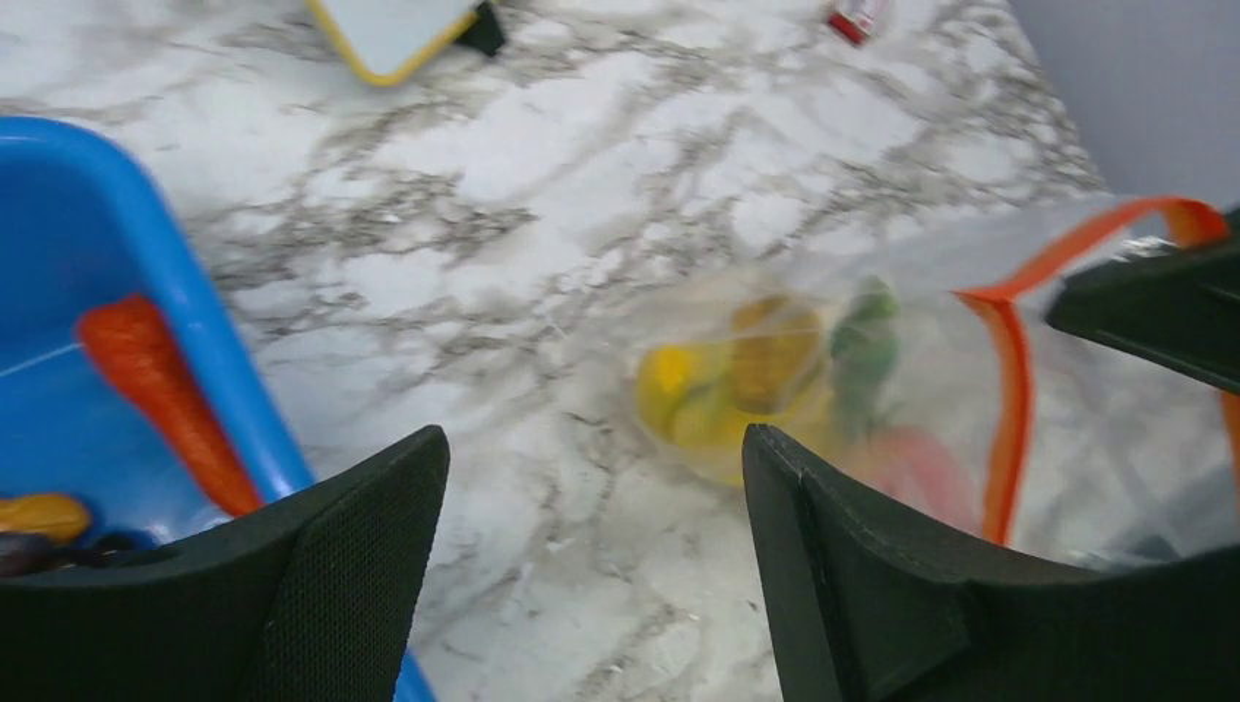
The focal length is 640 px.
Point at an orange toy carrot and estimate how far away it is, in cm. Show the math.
Pixel: (122, 329)
Edge pixels: (108, 305), (217, 505)
Span in the image = √((217 − 108)² + (505 − 305)²) = 228 px
True span ≈ 10.9 cm
Depth = focal length × true span ÷ span in the image = 640 × 10.9 ÷ 228 = 30.6 cm
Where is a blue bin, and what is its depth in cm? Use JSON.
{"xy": [92, 242], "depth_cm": 27.1}
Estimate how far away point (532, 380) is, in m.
0.390
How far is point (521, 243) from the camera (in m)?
0.411
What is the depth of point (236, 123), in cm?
37.6
